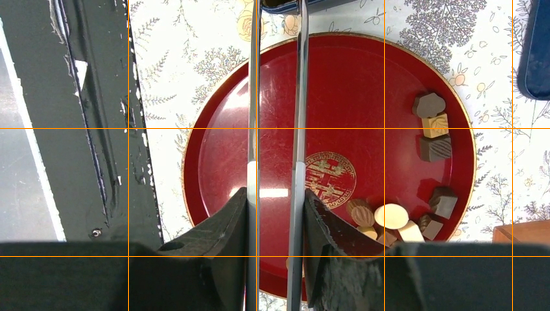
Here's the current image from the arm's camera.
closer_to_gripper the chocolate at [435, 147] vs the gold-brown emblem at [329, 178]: The gold-brown emblem
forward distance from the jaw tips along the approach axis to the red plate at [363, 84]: 15 cm
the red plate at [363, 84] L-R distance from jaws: Right 9 cm
